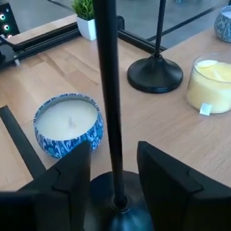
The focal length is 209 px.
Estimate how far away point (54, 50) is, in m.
0.653
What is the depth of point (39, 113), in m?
0.187
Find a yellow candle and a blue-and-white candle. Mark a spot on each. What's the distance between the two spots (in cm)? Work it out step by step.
Yellow candle: at (216, 81), depth: about 18.8 cm
Blue-and-white candle: at (69, 122), depth: about 18.2 cm
Difference in the image plane: about 13.8 cm
Depth difference = 18.8 - 18.2 = 0.6 cm
Straight-line distance = sqrt(difference in the image plane^2 + depth difference^2) = sqrt(13.8^2 + 0.6^2) = 13.8 cm
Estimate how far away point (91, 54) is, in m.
0.610
